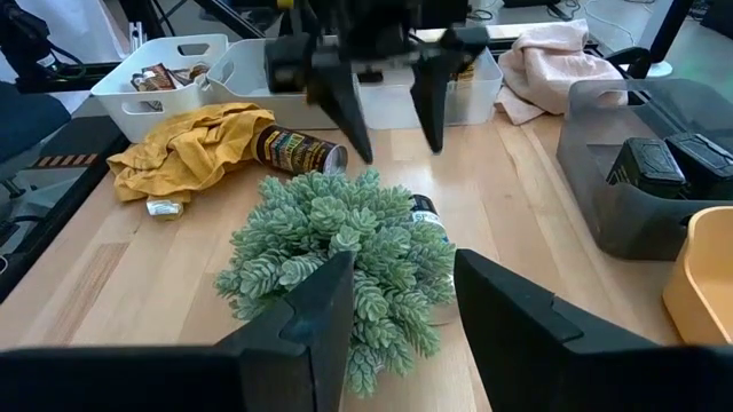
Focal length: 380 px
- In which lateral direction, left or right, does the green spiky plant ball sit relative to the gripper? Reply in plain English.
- For the green spiky plant ball, it's left.
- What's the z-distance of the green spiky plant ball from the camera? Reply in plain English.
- It's about 19.7cm away.
